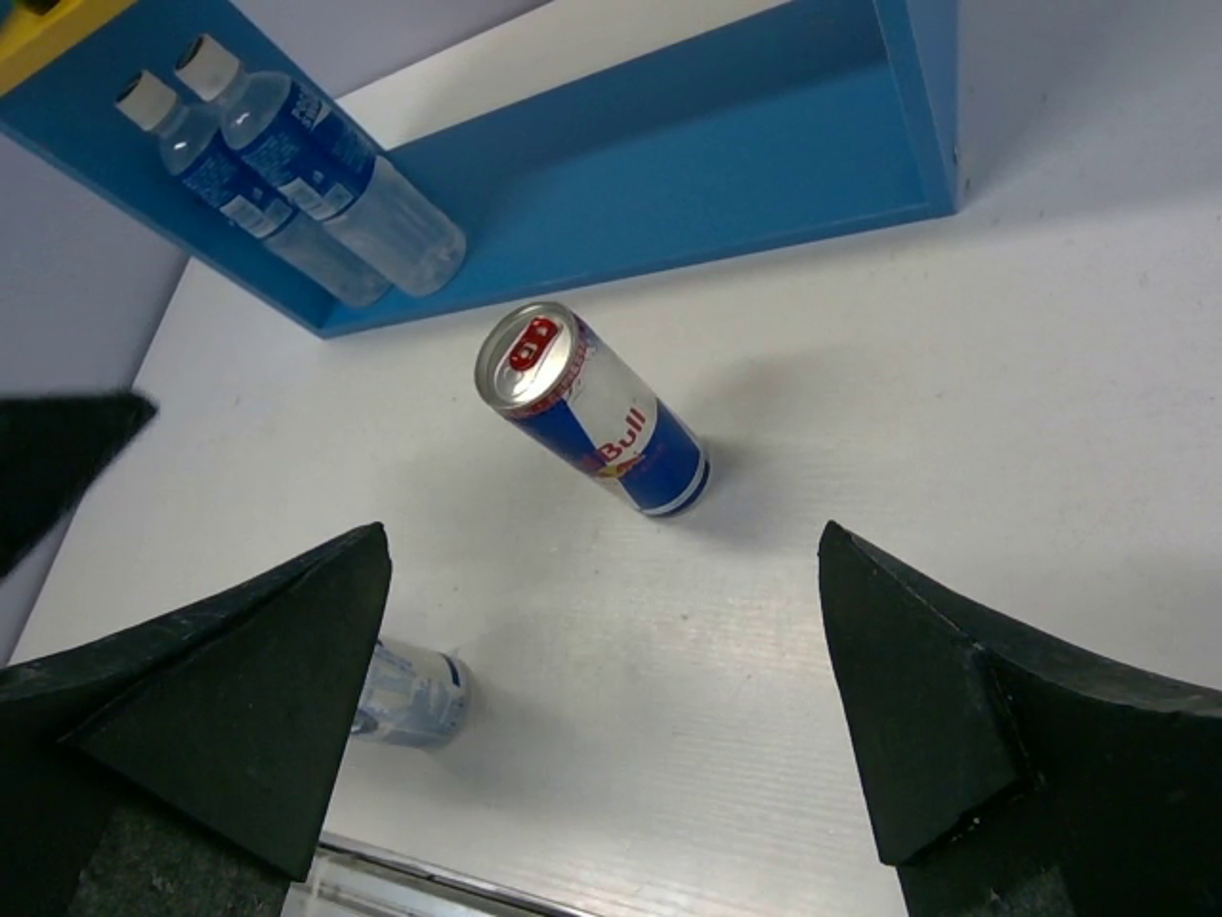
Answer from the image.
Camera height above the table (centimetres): 33.6
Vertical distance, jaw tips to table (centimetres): 21.5
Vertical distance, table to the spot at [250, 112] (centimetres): 18.0
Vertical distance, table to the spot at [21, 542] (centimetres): 22.6
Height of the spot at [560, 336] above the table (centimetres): 13.0
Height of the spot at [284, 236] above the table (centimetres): 9.9
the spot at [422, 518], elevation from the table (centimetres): 0.0
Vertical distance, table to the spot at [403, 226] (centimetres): 6.7
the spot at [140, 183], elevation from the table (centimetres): 17.4
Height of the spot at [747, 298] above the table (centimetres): 0.0
